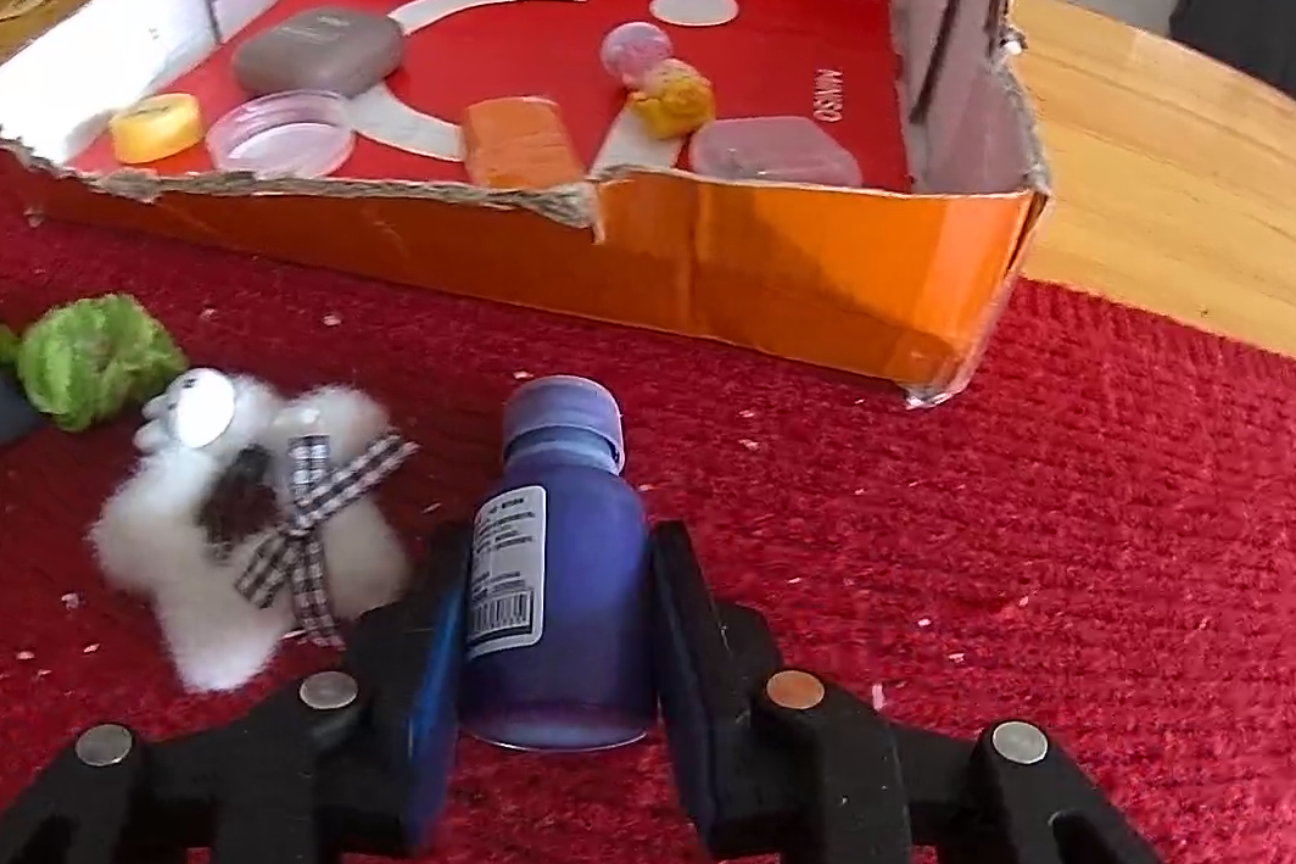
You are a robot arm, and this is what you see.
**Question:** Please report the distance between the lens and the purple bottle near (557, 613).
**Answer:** Close to 100 mm.

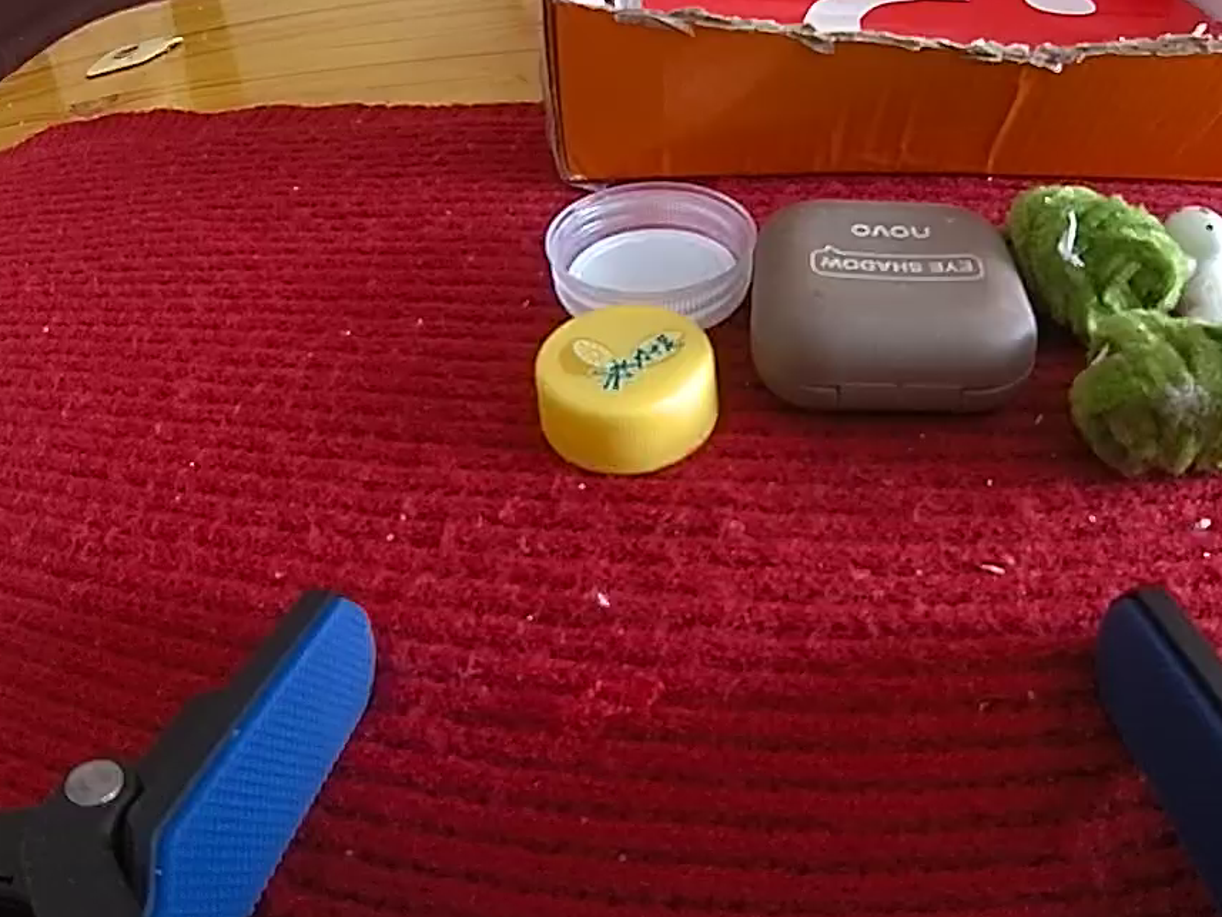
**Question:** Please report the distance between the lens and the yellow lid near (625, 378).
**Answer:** Close to 136 mm.

